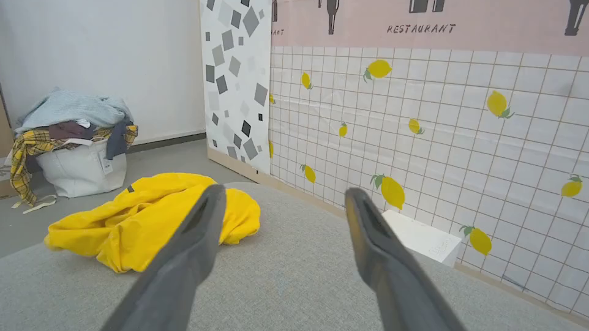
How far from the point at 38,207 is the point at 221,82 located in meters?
0.946

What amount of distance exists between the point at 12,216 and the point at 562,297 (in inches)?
69.25

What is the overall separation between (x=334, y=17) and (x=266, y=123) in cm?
49.6

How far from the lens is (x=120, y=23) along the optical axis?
59.07 inches

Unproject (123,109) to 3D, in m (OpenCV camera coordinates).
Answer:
(-0.760, -0.249, 1.292)

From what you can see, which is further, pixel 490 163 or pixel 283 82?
pixel 283 82

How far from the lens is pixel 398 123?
866mm

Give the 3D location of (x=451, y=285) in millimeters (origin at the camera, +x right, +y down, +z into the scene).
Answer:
(172, 132, 339)

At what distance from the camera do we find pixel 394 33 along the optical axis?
81.5cm

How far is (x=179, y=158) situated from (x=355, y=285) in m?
1.578

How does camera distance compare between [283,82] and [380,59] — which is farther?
[283,82]

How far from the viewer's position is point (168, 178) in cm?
41.3

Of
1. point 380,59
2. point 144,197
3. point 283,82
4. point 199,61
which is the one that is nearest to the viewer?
point 144,197

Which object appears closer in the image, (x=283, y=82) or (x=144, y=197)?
(x=144, y=197)

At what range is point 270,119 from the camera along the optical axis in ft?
4.069

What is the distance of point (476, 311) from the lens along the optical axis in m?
0.301

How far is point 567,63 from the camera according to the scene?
600mm

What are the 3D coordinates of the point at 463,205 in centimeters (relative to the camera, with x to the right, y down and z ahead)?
(43.2, 10.2, 79.8)

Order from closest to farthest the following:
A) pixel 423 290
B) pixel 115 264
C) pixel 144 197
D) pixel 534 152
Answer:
pixel 423 290, pixel 115 264, pixel 144 197, pixel 534 152

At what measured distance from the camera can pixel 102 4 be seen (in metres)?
1.422

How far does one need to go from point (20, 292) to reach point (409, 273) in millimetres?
416

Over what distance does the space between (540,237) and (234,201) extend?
0.703 metres

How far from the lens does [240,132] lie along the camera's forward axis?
140.5 centimetres
